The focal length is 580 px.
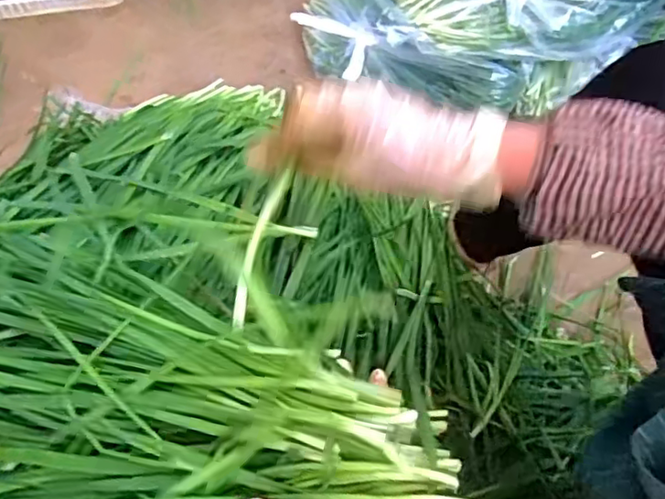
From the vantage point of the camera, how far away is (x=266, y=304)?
0.335m

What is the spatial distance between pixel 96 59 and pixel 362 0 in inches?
20.70

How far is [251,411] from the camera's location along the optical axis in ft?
1.308

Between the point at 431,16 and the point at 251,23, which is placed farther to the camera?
the point at 251,23

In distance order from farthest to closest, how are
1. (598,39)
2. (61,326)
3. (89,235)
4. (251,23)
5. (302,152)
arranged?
(251,23) → (598,39) → (89,235) → (61,326) → (302,152)

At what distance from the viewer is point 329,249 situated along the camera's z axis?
0.580 meters

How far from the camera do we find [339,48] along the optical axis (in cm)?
101.5

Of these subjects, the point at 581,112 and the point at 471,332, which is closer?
the point at 581,112

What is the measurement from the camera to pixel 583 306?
0.823 meters

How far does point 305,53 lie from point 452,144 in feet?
2.834

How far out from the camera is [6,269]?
49.5 cm

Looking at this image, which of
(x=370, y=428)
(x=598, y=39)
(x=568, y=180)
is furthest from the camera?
(x=598, y=39)

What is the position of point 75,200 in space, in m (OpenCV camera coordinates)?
(-0.230, -0.048, 0.555)

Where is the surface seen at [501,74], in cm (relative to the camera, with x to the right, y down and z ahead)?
(27.5, -28.3, 88.8)

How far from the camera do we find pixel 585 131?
0.316 m

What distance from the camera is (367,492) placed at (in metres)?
0.378

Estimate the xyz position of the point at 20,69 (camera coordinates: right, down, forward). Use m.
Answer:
(-0.571, -0.340, 1.110)

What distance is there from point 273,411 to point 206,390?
4.8 cm

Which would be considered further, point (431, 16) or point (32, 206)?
point (431, 16)

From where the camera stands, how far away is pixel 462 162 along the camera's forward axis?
0.324 metres

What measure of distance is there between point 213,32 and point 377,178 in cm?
91.3

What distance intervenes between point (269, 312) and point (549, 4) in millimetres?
797

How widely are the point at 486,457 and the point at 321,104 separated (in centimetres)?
41.9
